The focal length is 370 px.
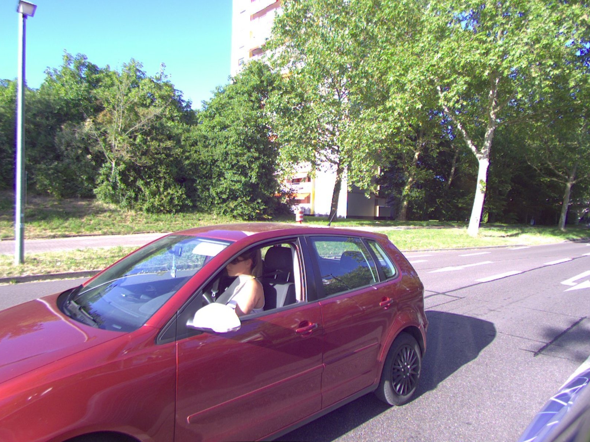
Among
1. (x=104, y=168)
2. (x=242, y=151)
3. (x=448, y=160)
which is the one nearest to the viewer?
(x=104, y=168)

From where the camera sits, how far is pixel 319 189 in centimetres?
4824

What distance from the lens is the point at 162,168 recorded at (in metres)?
20.0

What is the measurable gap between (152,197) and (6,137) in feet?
25.2

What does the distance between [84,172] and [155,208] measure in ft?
13.3

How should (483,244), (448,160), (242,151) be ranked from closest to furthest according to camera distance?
(483,244), (242,151), (448,160)

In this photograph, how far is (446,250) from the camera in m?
17.0

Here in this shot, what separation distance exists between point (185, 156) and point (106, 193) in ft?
16.8

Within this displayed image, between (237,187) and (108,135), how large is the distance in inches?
301

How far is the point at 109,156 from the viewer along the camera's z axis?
1872 cm

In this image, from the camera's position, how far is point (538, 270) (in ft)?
37.9

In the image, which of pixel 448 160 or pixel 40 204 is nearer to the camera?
pixel 40 204

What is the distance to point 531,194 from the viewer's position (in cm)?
4984

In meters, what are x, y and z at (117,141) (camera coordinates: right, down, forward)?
(-9.40, -4.03, 18.66)

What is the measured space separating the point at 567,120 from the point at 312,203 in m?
29.0

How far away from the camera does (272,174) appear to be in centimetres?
2407

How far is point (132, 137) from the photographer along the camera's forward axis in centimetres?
1981

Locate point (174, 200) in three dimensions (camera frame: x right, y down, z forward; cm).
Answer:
(-677, -109, 2000)

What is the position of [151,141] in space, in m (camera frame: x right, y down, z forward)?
(-7.84, -4.13, 19.30)

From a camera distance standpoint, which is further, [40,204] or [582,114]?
[582,114]

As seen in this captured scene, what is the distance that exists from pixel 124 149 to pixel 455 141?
105 ft

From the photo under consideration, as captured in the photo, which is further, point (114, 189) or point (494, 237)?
point (494, 237)

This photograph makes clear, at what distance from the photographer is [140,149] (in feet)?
63.4
